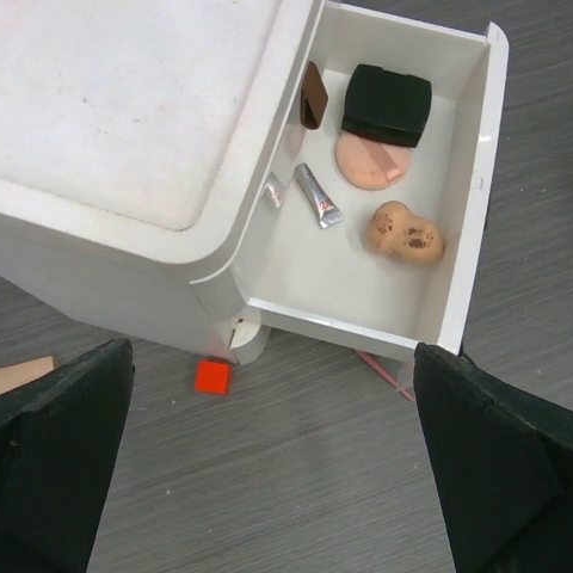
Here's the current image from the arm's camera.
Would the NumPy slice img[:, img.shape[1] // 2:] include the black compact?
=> yes
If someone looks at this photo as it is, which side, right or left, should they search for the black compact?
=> right
